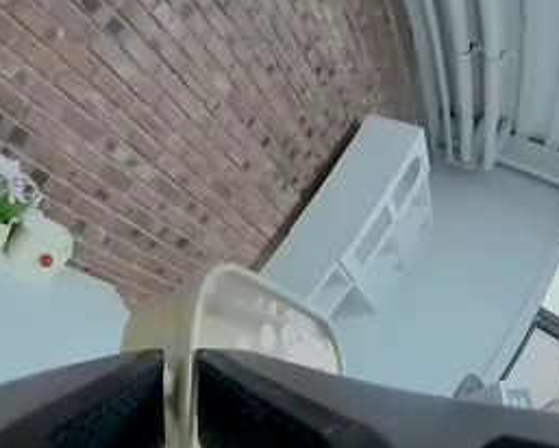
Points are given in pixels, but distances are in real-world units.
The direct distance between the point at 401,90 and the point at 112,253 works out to 161.3 cm.
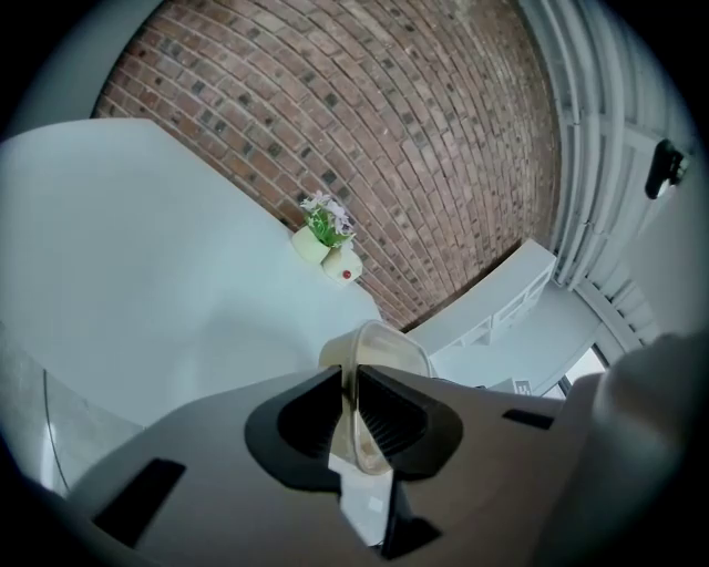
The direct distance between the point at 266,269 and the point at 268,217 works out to 20.8 cm.
